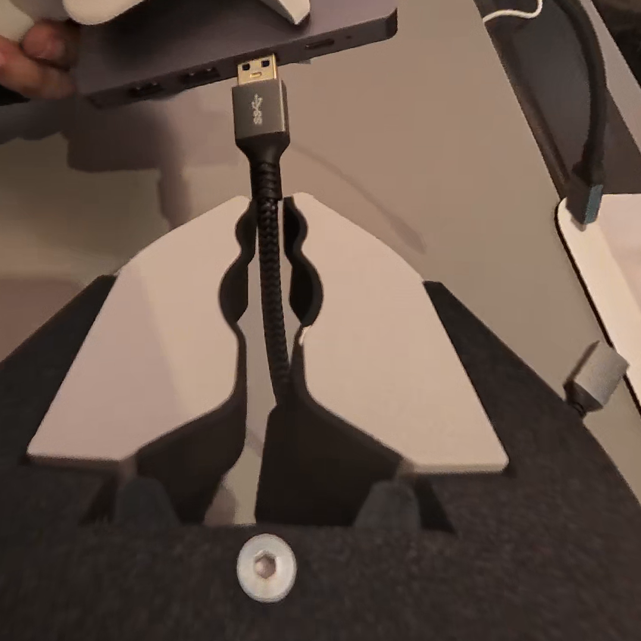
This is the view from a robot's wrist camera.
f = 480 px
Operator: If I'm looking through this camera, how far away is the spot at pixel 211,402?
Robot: 72 millimeters
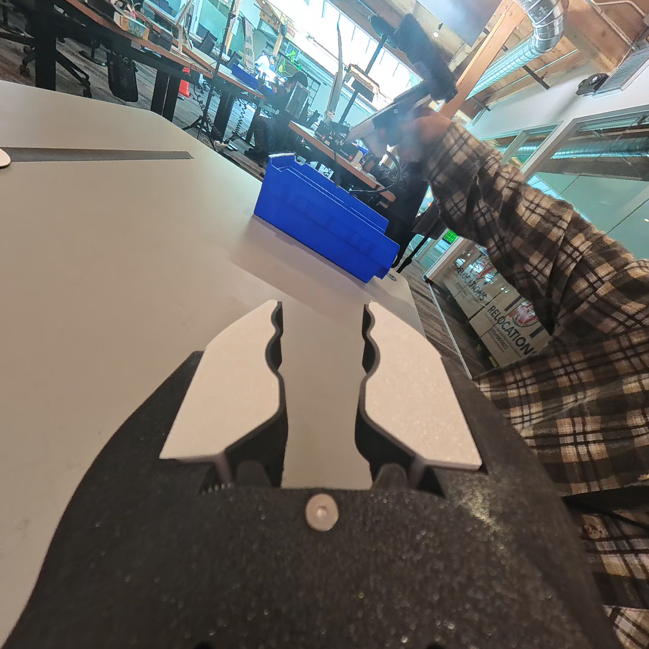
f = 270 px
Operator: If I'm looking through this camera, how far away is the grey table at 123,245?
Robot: 271 millimeters
